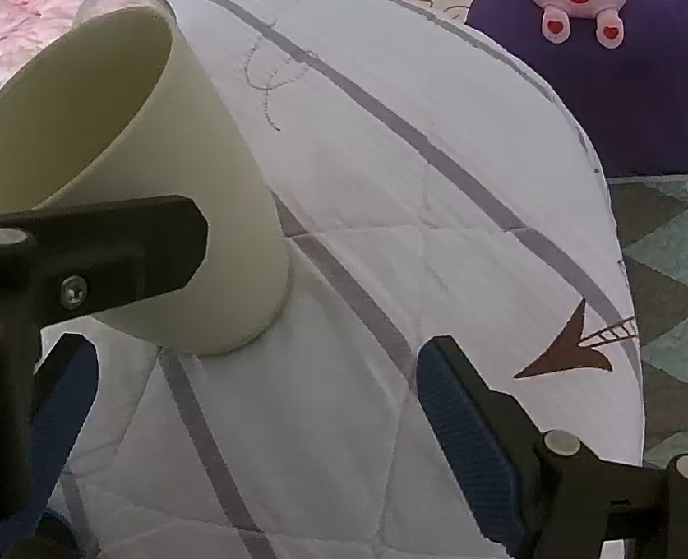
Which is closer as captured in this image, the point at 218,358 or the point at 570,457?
the point at 570,457

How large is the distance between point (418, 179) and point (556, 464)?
5.22 inches

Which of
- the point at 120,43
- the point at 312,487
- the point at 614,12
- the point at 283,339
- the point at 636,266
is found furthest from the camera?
the point at 636,266

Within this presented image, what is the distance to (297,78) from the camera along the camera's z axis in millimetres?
240

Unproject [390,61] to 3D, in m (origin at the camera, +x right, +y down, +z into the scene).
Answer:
(0.025, -0.104, 0.229)

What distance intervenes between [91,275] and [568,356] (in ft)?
0.440

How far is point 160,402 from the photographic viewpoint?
0.171m

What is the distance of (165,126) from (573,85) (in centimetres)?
44.8

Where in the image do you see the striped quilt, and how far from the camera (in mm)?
(429, 208), 183 mm

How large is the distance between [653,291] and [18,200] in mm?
542

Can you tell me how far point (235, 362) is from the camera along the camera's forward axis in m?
0.172

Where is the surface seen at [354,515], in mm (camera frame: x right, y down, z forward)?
(5, 69, 137)

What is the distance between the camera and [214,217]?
0.400ft

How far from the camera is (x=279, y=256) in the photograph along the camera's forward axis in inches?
6.53

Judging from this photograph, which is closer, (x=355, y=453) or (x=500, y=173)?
(x=355, y=453)

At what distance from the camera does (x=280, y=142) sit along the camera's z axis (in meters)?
0.219

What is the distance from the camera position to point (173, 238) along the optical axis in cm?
9.0

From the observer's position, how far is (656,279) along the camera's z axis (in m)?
0.466
